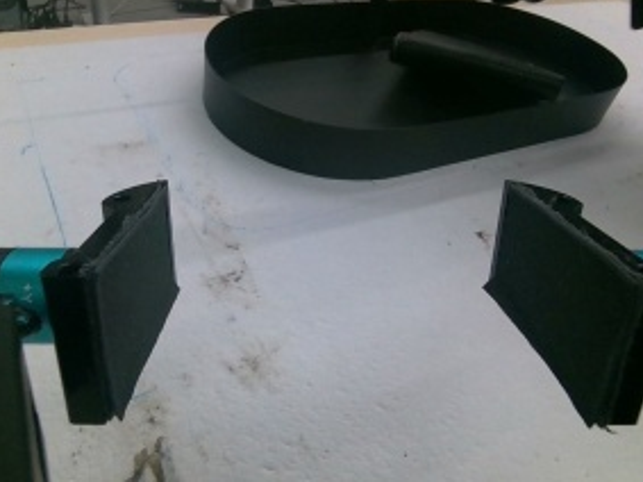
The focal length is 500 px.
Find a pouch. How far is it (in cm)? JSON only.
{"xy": [478, 62], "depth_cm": 31.6}
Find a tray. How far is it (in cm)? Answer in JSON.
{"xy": [355, 142], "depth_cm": 23.5}
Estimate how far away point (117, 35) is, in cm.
34.4
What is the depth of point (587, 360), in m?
0.079
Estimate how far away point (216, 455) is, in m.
0.141
